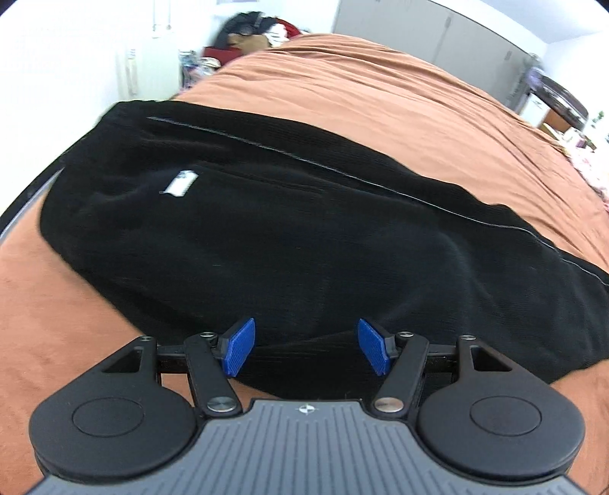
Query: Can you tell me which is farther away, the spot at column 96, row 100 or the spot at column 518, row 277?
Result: The spot at column 96, row 100 is the more distant one.
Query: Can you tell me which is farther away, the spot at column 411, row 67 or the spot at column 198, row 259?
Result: The spot at column 411, row 67 is the more distant one.
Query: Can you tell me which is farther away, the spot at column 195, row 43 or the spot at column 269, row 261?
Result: The spot at column 195, row 43 is the more distant one.
